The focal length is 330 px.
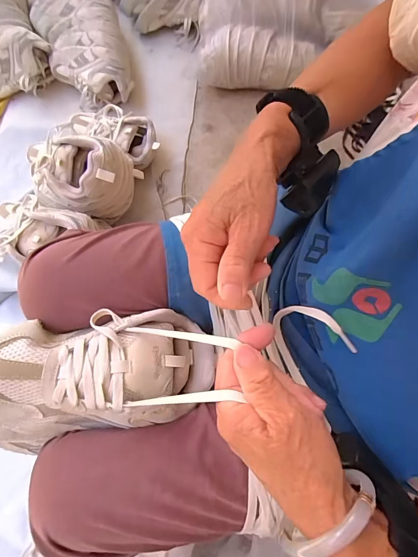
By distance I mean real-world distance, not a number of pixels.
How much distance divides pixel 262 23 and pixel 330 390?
0.91m

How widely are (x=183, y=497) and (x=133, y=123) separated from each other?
2.462 feet

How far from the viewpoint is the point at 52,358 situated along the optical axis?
0.29 meters

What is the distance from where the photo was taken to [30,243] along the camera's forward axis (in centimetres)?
51.6

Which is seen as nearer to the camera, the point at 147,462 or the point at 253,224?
the point at 253,224

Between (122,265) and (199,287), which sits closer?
(199,287)

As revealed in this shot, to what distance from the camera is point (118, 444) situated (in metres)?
0.29

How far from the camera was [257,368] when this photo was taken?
220 mm

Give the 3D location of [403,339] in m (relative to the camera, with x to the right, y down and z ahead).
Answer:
(0.141, 0.044, 0.246)

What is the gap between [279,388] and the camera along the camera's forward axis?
8.41 inches

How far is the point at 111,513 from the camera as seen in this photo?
0.880 ft

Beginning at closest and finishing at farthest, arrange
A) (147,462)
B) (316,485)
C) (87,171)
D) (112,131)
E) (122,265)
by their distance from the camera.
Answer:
(316,485) → (147,462) → (122,265) → (87,171) → (112,131)

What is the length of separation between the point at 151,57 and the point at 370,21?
3.034 feet

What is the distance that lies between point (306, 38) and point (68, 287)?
3.041 ft

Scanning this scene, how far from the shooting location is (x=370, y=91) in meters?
0.28

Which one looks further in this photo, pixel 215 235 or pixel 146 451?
pixel 146 451

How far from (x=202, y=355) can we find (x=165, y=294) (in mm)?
79

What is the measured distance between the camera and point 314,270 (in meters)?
0.29

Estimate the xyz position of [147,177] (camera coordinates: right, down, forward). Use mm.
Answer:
(-158, -260, 849)

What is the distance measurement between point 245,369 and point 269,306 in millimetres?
118

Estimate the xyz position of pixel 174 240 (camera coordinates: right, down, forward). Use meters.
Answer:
(-0.037, -0.041, 0.355)

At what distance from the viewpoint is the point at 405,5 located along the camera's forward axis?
240 millimetres

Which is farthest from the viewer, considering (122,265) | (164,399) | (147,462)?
(122,265)
